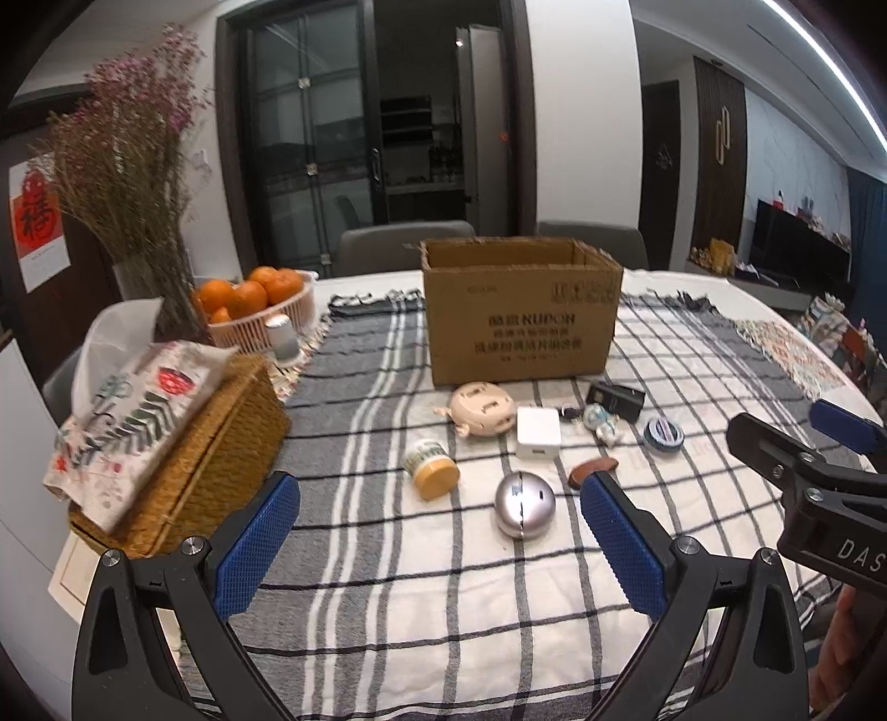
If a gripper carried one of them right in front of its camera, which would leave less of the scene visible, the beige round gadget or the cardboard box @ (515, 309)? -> the cardboard box
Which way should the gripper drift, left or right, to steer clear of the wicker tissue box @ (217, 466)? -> right
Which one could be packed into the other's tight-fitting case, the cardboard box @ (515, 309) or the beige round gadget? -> the beige round gadget
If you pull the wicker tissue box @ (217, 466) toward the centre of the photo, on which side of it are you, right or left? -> right
